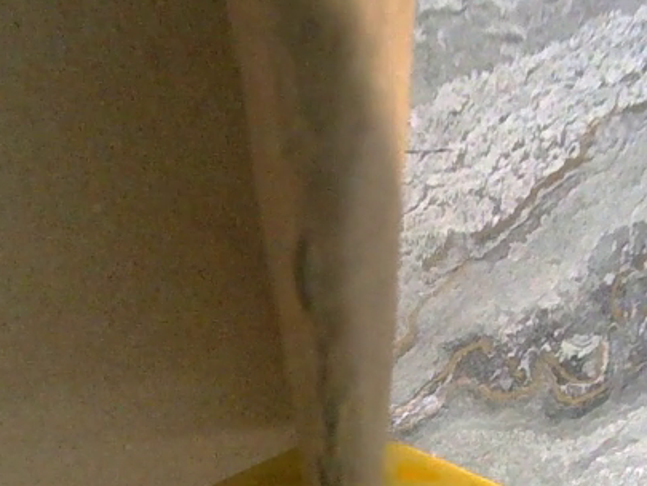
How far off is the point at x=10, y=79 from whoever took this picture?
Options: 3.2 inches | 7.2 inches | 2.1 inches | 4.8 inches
4.8 inches
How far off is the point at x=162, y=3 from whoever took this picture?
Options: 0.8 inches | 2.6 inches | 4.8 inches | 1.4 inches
4.8 inches
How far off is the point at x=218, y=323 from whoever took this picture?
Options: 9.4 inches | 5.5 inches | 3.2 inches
5.5 inches
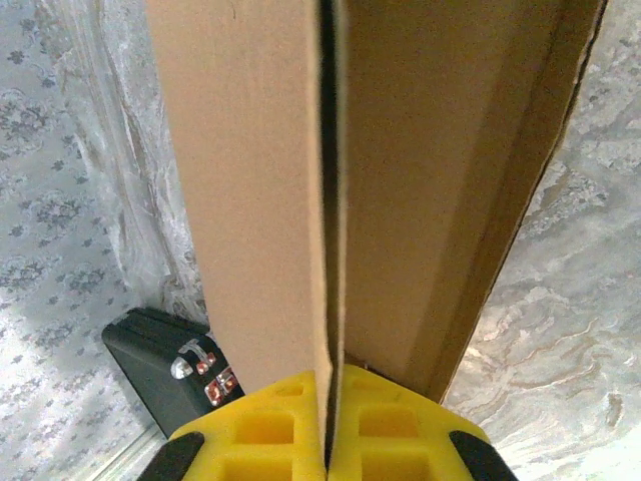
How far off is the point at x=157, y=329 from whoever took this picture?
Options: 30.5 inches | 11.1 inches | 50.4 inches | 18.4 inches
18.4 inches
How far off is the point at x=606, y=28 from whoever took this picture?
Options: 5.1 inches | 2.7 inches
5.1 inches
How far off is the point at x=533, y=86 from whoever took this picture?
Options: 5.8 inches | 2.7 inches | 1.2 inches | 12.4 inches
5.8 inches
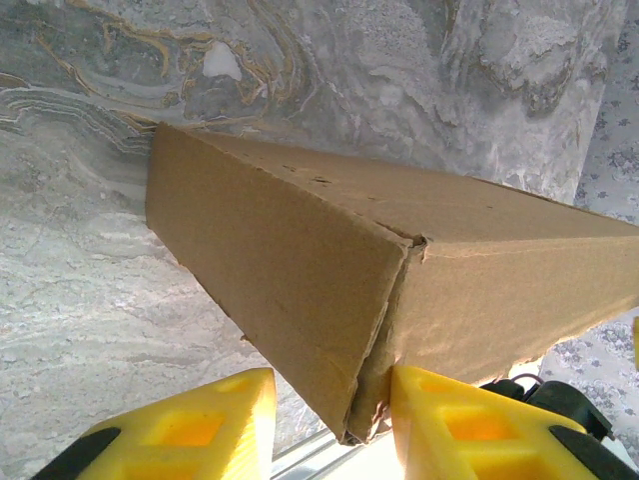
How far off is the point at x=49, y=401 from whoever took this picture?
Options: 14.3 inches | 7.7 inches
7.7 inches
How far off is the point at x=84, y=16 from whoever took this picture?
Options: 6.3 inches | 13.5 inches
6.3 inches
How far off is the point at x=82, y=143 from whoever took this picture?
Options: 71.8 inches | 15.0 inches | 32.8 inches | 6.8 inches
6.8 inches
